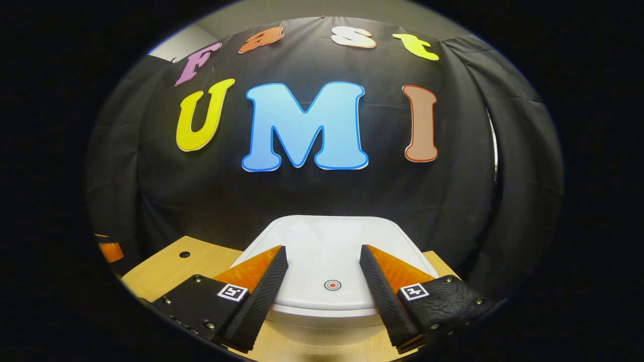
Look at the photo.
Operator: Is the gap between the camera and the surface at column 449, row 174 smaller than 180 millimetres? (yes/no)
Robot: no
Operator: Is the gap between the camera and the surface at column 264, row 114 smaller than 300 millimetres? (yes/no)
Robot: no
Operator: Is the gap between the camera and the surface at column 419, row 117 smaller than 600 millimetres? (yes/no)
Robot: yes
